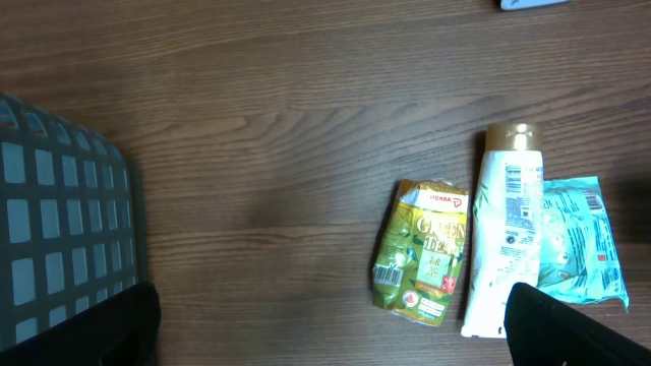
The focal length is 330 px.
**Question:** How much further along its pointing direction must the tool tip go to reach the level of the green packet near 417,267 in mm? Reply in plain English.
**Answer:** The green packet near 417,267 is 174 millimetres ahead.

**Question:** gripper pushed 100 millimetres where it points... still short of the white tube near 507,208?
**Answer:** Yep

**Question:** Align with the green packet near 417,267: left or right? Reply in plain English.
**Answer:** I'm going with right.

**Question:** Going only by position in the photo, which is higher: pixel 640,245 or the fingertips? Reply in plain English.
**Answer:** In the photo, pixel 640,245 appears higher than the fingertips.

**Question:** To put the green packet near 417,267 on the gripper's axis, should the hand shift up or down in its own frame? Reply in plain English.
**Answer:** It's down.

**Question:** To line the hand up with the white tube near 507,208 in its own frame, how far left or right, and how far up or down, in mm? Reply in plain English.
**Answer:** It's 170 millimetres to the right and 85 millimetres down in the gripper's frame.

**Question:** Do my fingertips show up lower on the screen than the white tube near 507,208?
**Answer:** Yep.

